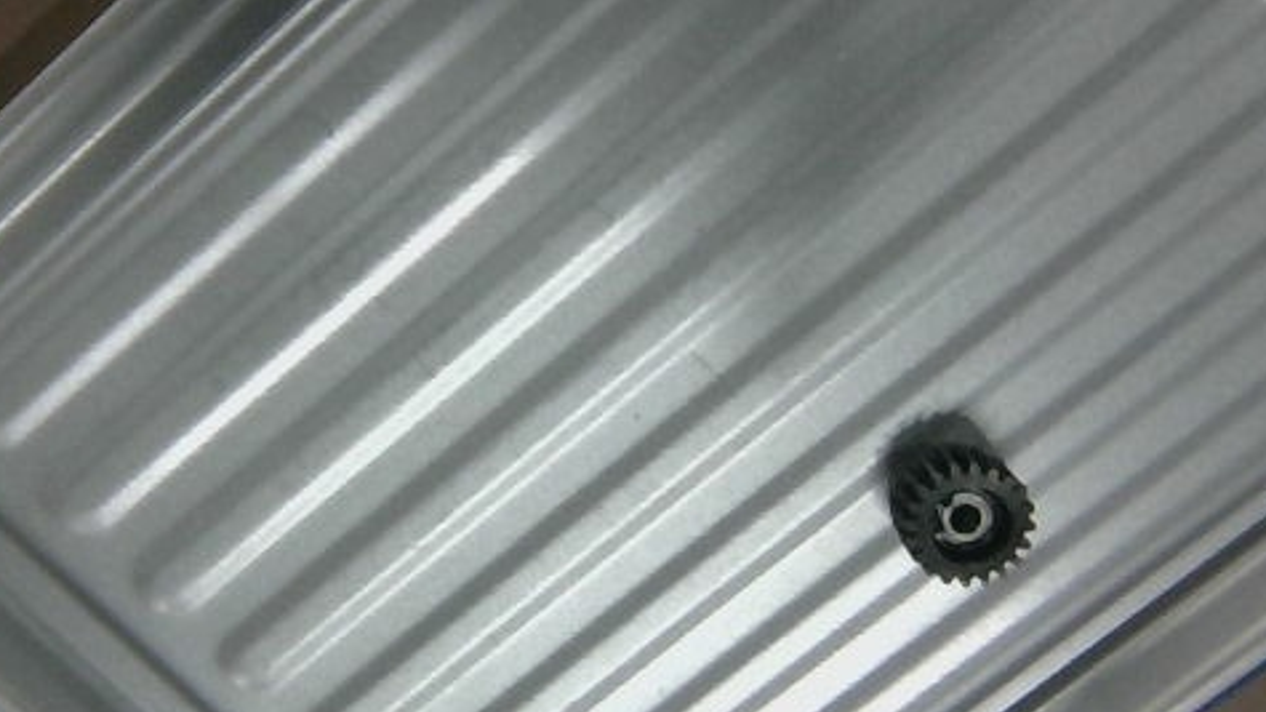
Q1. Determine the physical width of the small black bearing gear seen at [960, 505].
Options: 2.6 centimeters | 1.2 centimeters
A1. 2.6 centimeters

